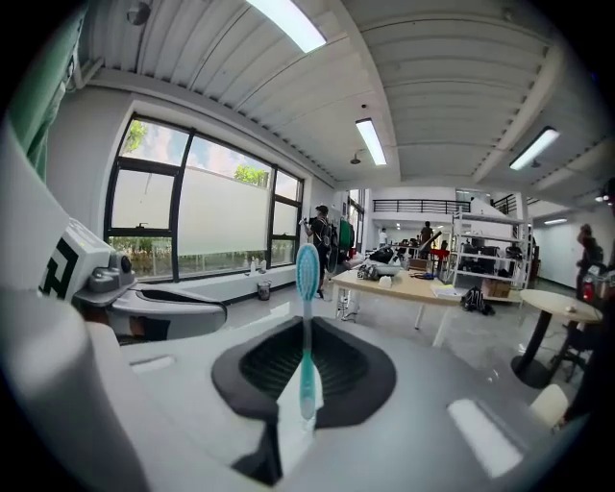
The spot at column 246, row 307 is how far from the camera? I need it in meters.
2.05
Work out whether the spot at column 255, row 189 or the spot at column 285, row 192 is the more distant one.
spot at column 285, row 192
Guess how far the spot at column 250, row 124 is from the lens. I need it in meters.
1.77
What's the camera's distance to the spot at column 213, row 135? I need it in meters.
1.70
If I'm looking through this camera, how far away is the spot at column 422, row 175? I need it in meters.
2.81
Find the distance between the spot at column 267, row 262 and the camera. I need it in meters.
2.92
